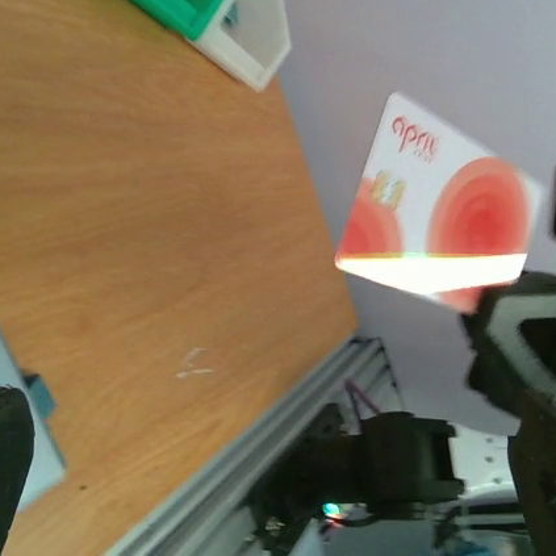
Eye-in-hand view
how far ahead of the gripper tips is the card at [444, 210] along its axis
0.081m

